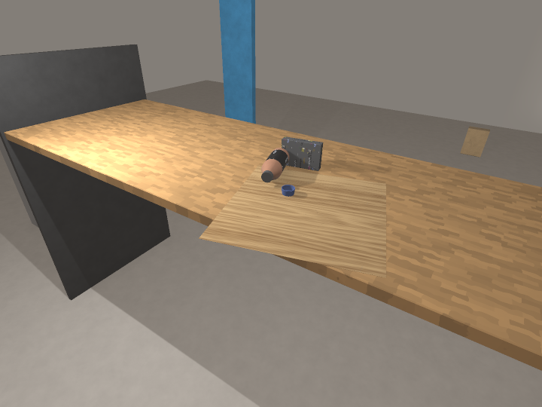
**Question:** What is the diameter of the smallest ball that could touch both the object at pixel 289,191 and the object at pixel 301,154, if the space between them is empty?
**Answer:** 146 millimeters

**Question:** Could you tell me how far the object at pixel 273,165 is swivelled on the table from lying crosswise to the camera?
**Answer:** 75°

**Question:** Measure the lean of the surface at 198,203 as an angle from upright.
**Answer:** 90°

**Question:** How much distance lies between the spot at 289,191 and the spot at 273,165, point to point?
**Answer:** 97 millimeters

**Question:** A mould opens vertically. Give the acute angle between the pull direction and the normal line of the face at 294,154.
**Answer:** 90°

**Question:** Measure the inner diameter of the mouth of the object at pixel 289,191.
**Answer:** 32 millimeters

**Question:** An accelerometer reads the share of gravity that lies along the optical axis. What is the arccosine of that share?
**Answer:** 59°

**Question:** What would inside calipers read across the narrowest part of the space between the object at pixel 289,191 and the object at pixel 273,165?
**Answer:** 35 millimeters

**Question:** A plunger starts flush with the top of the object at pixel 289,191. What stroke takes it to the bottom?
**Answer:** 14 millimeters

